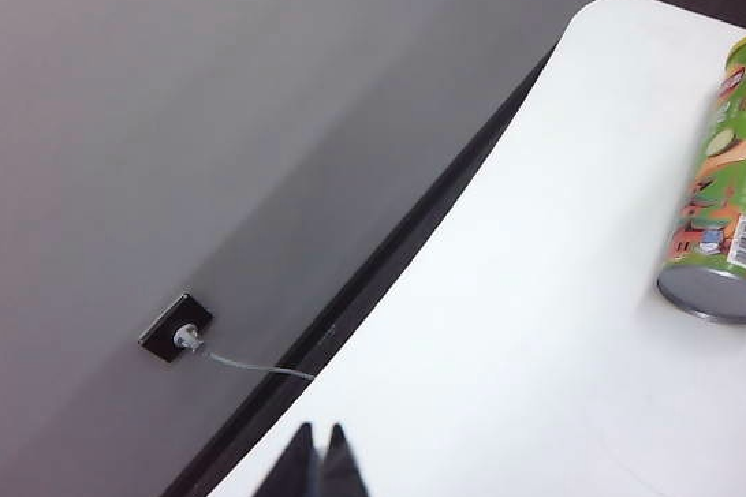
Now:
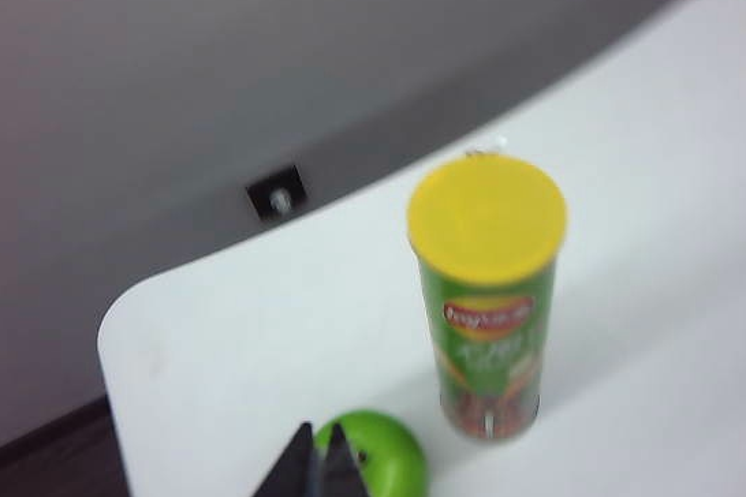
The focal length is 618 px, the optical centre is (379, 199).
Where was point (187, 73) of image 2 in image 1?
[20, 265]
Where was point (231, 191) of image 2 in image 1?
[127, 351]
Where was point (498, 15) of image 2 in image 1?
[352, 55]
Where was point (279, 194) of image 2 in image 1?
[182, 332]
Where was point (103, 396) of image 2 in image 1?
out of view
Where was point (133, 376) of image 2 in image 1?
out of view
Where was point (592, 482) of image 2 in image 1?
out of view
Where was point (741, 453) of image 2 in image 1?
out of view
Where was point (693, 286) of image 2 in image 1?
[722, 389]
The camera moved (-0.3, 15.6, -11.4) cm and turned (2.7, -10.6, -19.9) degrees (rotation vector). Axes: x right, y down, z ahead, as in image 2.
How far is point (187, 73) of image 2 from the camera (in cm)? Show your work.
In image 1: (20, 265)
Lens distortion: small
Corrected for the turn = (20, 265) rotated by (-2.7, 10.6, 19.9) degrees = (152, 190)
Shift in y = 190 - 73 = 117 px
Pixels from centre = 190 - 199 = -9 px
Depth = (focal length × move down - pixels from centre × move ahead) / shift = (618 × 15.6 - (-9) × (-11.4)) / 117 = (9640.8 - 102.6) / 117 = 9538.2 / 117 = 81.5 cm
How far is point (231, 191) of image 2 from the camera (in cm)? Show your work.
In image 1: (127, 351)
Lens distortion: small
Corrected for the turn = (127, 351) rotated by (-2.7, 10.6, 19.9) degrees = (210, 300)
Shift in y = 300 - 191 = 109 px
Pixels from centre = 300 - 199 = 101 px
Depth = (focal length × move down - pixels from centre × move ahead) / shift = (618 × 15.6 - 101 × (-11.4)) / 109 = (9640.8 - (-1151.4)) / 109 = 10792.2 / 109 = 99.0 cm
